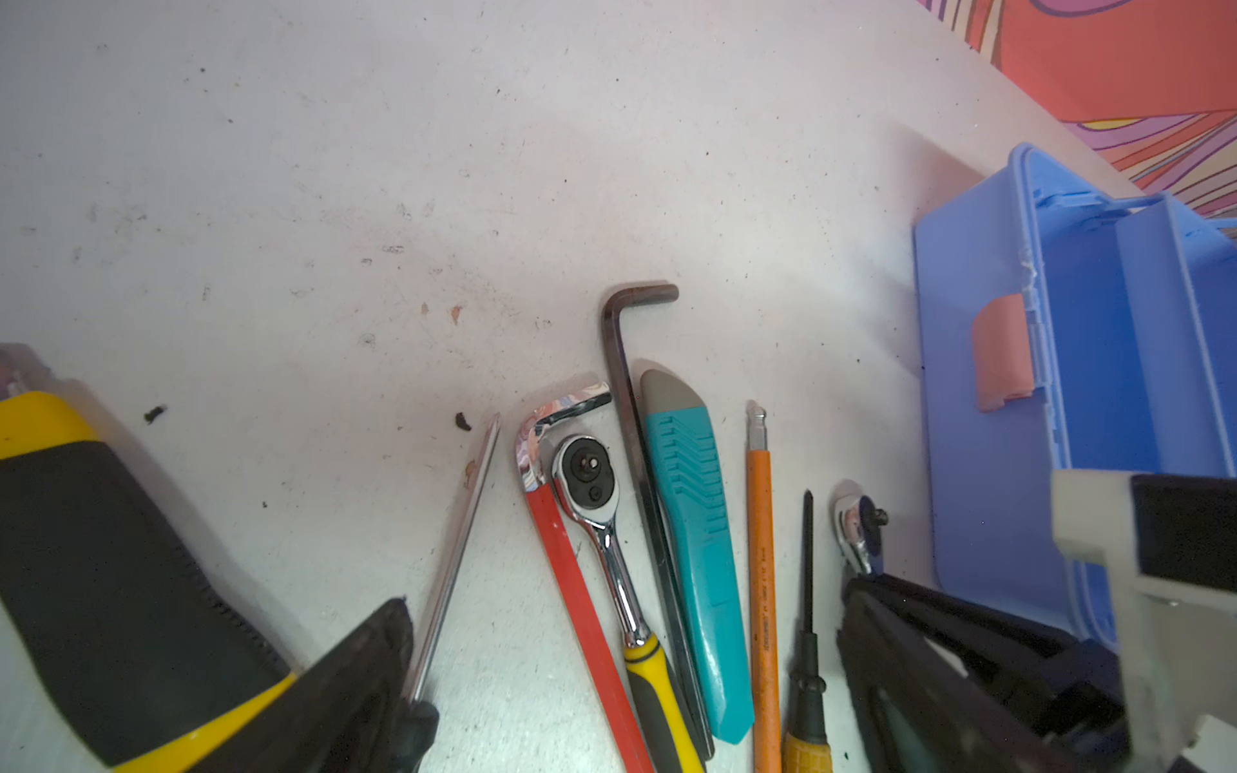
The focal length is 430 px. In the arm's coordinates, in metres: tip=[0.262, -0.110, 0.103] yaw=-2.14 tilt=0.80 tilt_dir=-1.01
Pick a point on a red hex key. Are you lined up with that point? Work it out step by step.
Red hex key: pixel (568, 568)
Going straight down, the gripper lands at: (526, 565)
Error right in the image: about 0.016 m
Error up in the image: about -0.001 m
Image right, in the arm's axes = (cos(yaw), sin(yaw)) = (cos(-2.14), sin(-2.14)) = (-0.539, -0.842)
Image up, in the arm's axes = (-sin(yaw), cos(yaw)) = (0.842, -0.539)
Move = error right * image right + error up * image up = 0.016 * (-0.539, -0.842) + (-0.001) * (0.842, -0.539) = (-0.009, -0.013) m
Goal = tip + move = (0.262, -0.110) + (-0.009, -0.013) = (0.253, -0.123) m
Length of the move = sqrt((-0.009)^2 + (-0.013)^2) = 0.016 m
Lined up (within 0.02 m)? 0.016 < 0.02, so yes
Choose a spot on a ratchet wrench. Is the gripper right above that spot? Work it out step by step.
Ratchet wrench: pixel (858, 523)
Going straight down, the gripper lands at: (526, 565)
Error right in the image: about 0.176 m
Error up in the image: about 0.011 m
Image right, in the arm's axes = (cos(yaw), sin(yaw)) = (cos(-2.14), sin(-2.14)) = (-0.539, -0.842)
Image up, in the arm's axes = (-sin(yaw), cos(yaw)) = (0.842, -0.539)
Move = error right * image right + error up * image up = 0.176 * (-0.539, -0.842) + 0.011 * (0.842, -0.539) = (-0.086, -0.154) m
Goal = tip + move = (0.262, -0.110) + (-0.086, -0.154) = (0.176, -0.264) m
Length of the move = sqrt((-0.086)^2 + (-0.154)^2) = 0.176 m
Lined up (within 0.02 m)? 0.176 >= 0.02, so no
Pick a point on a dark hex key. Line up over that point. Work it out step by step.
Dark hex key: pixel (627, 397)
Going straight down, the gripper lands at: (526, 565)
Error right in the image: about 0.042 m
Error up in the image: about 0.067 m
Image right, in the arm's axes = (cos(yaw), sin(yaw)) = (cos(-2.14), sin(-2.14)) = (-0.539, -0.842)
Image up, in the arm's axes = (-sin(yaw), cos(yaw)) = (0.842, -0.539)
Move = error right * image right + error up * image up = 0.042 * (-0.539, -0.842) + 0.067 * (0.842, -0.539) = (0.034, -0.071) m
Goal = tip + move = (0.262, -0.110) + (0.034, -0.071) = (0.296, -0.181) m
Length of the move = sqrt(0.034^2 + (-0.071)^2) = 0.079 m
Already lined up (within 0.02 m)? 0.079 >= 0.02, so no
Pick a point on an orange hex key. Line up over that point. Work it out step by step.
Orange hex key: pixel (758, 568)
Going straight down, the gripper lands at: (526, 565)
Error right in the image: about 0.111 m
Error up in the image: about -0.007 m
Image right, in the arm's axes = (cos(yaw), sin(yaw)) = (cos(-2.14), sin(-2.14)) = (-0.539, -0.842)
Image up, in the arm's axes = (-sin(yaw), cos(yaw)) = (0.842, -0.539)
Move = error right * image right + error up * image up = 0.111 * (-0.539, -0.842) + (-0.007) * (0.842, -0.539) = (-0.066, -0.090) m
Goal = tip + move = (0.262, -0.110) + (-0.066, -0.090) = (0.196, -0.200) m
Length of the move = sqrt((-0.066)^2 + (-0.090)^2) = 0.112 m
Already lined up (within 0.02 m)? 0.112 >= 0.02, so no
